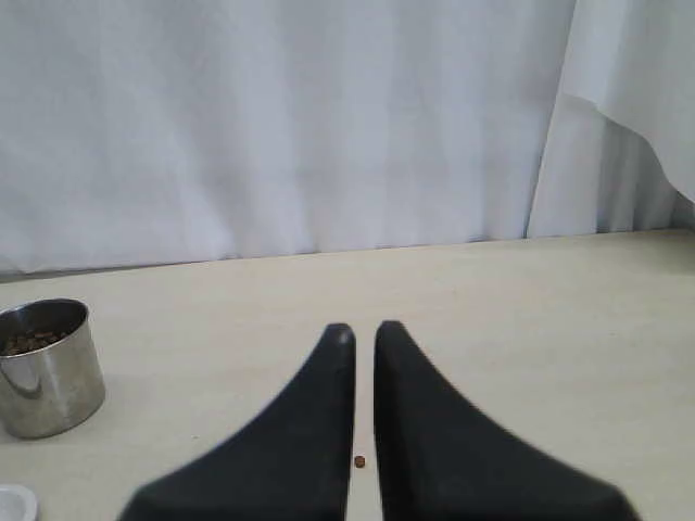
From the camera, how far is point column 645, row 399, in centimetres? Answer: About 42.9 cm from the camera.
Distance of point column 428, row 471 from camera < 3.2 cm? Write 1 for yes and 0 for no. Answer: 0
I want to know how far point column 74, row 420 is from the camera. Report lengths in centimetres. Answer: Close to 42.1 cm.
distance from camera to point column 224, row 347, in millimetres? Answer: Somewhere near 514 mm.
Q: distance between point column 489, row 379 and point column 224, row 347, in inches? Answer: The distance is about 9.7 in.
